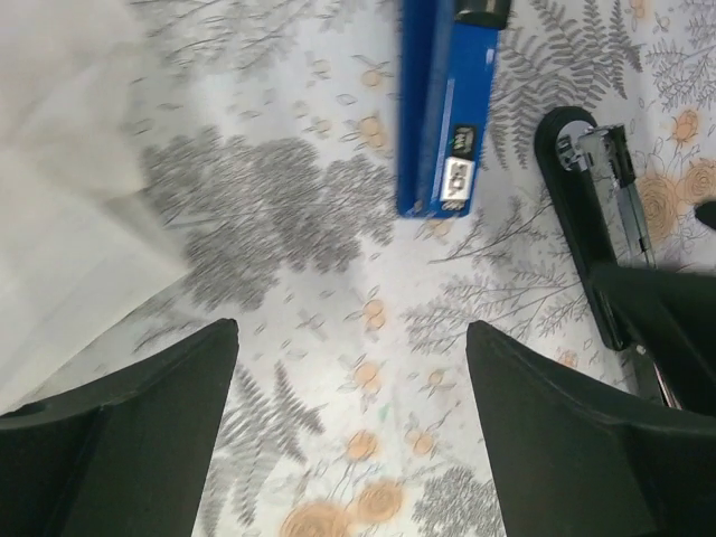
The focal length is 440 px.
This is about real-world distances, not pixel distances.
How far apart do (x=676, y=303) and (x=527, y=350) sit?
0.330ft

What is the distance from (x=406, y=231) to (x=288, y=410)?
11.6 cm

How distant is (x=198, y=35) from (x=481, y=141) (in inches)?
5.46

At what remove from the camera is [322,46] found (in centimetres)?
21.3

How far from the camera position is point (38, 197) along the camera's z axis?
165 millimetres

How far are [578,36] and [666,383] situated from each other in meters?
0.195

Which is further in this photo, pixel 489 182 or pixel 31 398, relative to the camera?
pixel 489 182

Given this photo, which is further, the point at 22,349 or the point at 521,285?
the point at 521,285

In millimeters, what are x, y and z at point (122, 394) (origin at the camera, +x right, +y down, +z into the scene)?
(-47, 23, 85)

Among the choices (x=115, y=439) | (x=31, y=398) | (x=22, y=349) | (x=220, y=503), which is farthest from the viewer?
(x=220, y=503)

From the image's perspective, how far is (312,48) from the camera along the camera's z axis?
0.695ft

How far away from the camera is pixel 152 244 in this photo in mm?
187

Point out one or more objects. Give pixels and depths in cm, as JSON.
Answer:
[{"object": "large white cloth", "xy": [55, 169], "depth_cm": 16.5}, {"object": "metal channel", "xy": [632, 217], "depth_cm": 23.6}]

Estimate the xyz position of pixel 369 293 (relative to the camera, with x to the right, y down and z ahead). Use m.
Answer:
(0.005, 0.010, 0.237)

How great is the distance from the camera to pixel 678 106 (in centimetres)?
27.3

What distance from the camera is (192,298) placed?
214 mm

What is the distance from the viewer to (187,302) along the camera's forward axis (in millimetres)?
213

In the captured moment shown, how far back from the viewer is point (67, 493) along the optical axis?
0.213 ft
